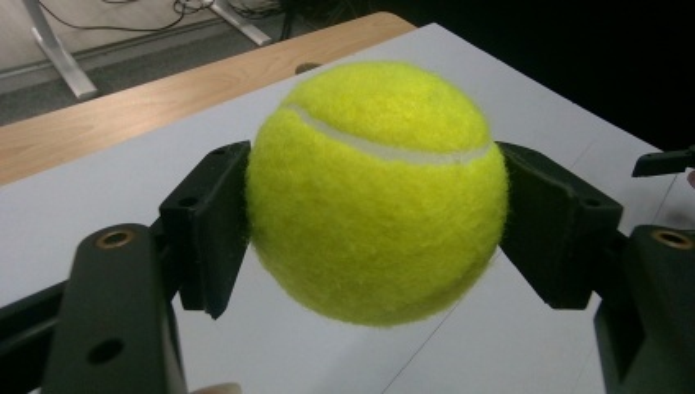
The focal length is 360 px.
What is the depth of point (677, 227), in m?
0.367
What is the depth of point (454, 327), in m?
0.261
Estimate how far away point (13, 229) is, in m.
0.254
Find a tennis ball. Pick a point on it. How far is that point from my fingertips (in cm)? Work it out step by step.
Where the fingertips would meet: pixel (363, 181), depth ≈ 10.8 cm
Tennis ball: pixel (377, 176), depth ≈ 7.6 cm
Forward = object depth - fingertip depth = 7.6 - 10.8 = -3.2 cm
Right of the fingertips ≈ 0.2 cm
Down from the fingertips ≈ 0.0 cm
Straight-line distance = √(forward² + right² + down²) = √((-3.2)² + 0.2² + 0.0²) = 3.2 cm
